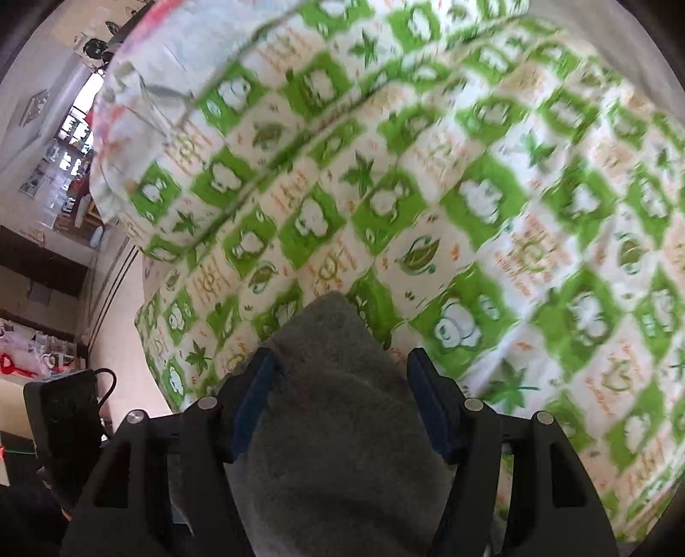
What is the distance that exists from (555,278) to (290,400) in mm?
142

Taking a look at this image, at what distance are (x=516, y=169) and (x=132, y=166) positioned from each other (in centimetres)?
25.5

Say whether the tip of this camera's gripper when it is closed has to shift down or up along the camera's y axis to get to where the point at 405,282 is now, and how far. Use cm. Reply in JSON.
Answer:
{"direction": "up", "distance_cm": 3.6}

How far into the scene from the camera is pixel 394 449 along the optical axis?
0.311ft

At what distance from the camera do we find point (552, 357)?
0.091 metres

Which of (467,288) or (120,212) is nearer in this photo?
(467,288)

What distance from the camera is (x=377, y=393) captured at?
0.112 meters

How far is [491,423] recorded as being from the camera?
6.1 cm

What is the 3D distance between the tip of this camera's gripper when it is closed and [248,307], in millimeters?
78

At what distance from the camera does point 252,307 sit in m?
0.169

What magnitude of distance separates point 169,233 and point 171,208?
0.026 meters

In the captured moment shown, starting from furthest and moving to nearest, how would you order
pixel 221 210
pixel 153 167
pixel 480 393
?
pixel 221 210, pixel 153 167, pixel 480 393

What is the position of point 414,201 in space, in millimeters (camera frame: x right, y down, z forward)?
(42, -46, 140)

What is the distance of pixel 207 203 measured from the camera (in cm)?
19.0

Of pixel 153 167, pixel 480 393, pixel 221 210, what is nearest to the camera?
pixel 480 393

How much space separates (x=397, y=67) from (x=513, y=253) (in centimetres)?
16.4

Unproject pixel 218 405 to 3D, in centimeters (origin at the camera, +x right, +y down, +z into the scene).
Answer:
(-3.9, 4.0, 7.2)

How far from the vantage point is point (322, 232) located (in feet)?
0.530

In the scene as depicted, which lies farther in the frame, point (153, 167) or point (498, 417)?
point (153, 167)

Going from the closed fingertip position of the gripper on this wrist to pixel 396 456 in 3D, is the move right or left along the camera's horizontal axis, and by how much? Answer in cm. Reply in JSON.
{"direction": "right", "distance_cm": 2.3}

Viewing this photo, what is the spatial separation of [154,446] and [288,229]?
0.148 m

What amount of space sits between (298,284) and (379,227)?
0.194ft

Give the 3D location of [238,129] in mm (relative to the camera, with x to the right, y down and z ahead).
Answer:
(-72, -109, 155)

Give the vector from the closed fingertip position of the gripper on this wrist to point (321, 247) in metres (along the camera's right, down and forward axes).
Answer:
(-0.013, -0.058, 0.030)

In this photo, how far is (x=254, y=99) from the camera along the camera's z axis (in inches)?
5.55

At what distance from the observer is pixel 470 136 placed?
0.428 feet
